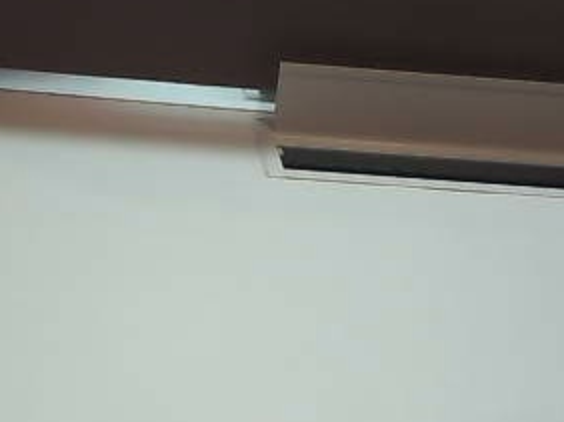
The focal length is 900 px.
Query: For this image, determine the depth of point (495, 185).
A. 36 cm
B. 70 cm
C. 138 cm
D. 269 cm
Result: B
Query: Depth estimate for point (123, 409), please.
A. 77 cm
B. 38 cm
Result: B
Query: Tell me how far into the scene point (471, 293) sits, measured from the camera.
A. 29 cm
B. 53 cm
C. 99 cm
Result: B
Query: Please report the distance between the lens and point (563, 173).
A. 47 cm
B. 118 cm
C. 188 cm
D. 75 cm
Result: D
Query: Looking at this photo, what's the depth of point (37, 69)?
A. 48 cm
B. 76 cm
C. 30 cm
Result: B
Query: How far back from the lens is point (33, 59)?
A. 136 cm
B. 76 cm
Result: B
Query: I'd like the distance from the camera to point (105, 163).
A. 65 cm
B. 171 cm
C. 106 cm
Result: A
